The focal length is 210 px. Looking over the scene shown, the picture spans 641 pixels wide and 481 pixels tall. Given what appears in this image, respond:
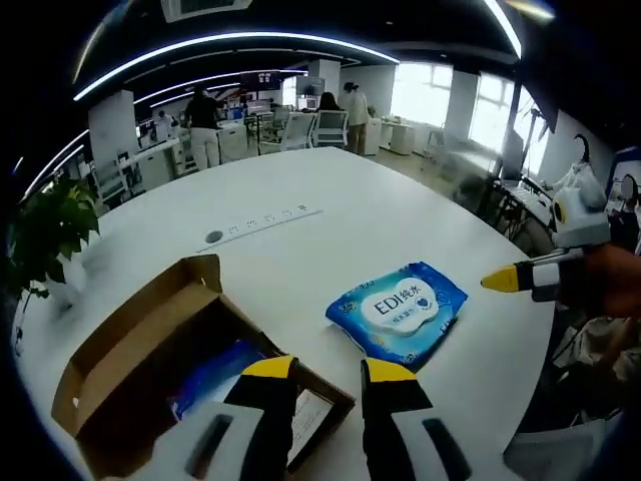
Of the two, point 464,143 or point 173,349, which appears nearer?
point 173,349

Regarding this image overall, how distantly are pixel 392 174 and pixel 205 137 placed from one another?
2258 mm

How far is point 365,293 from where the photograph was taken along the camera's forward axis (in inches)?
10.27

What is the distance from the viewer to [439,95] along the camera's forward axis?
2.683m

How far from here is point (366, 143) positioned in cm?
308.4

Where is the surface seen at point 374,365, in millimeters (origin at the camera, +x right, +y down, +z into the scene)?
(22, 54, 97)

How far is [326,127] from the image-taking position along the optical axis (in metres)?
2.335

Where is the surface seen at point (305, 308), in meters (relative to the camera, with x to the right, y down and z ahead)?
(-0.033, 0.066, 0.283)

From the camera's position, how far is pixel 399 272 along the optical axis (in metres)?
0.294

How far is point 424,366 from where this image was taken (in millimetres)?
221

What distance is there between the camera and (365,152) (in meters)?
3.207

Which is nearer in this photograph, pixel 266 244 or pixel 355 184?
pixel 266 244

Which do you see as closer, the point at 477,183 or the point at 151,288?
the point at 151,288

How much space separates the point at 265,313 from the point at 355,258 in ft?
0.582

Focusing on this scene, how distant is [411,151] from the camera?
3.555m

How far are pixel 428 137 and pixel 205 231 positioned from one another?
13.741 ft

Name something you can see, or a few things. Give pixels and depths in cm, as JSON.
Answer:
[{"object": "white table", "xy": [331, 230], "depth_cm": 42.1}, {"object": "blue packet", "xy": [214, 373], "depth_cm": 15.7}]

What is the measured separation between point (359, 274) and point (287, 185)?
1.258ft
